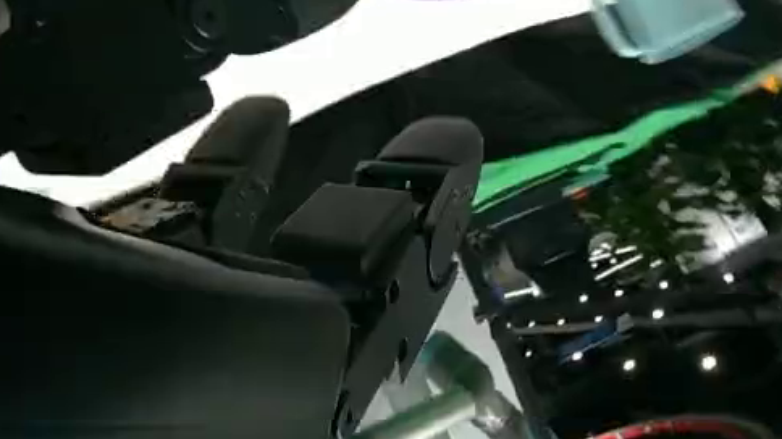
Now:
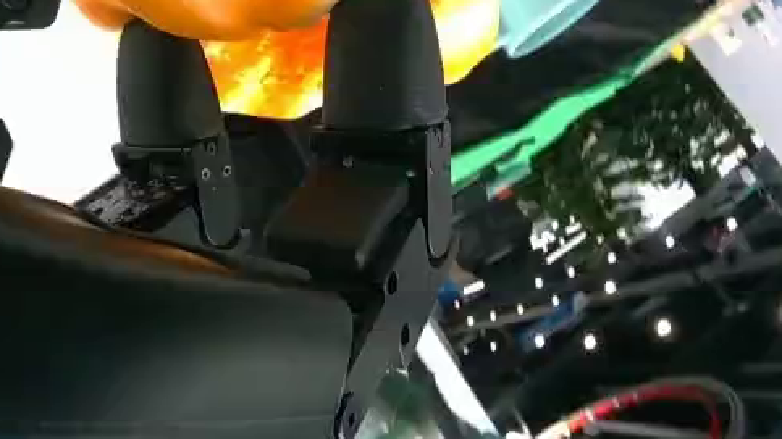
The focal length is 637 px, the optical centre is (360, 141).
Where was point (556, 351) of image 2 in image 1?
[593, 368]
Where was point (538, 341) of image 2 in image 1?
[576, 355]
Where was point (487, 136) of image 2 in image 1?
[585, 134]
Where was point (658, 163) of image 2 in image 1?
[730, 194]
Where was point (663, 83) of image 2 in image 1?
[744, 115]
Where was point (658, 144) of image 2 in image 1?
[733, 174]
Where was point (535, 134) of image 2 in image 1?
[625, 140]
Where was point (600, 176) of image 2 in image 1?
[666, 199]
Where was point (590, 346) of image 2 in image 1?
[629, 369]
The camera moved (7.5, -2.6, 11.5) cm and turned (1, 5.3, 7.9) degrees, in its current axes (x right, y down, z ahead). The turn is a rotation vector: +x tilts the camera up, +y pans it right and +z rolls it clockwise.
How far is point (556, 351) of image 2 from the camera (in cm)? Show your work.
Match in image 1: (593, 368)
Lens distortion: small
Corrected for the turn = (593, 368) rotated by (-1, -5.3, -7.9) degrees = (558, 344)
Shift in y = 344 − 351 = -7 px, too small to triangulate
Depth by eye ≈ 553.1 cm
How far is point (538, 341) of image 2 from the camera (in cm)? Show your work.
Match in image 1: (576, 355)
Lens distortion: small
Corrected for the turn = (576, 355) rotated by (-1, -5.3, -7.9) degrees = (540, 334)
Shift in y = 334 − 341 = -7 px, too small to triangulate
Depth by eye ≈ 558.9 cm
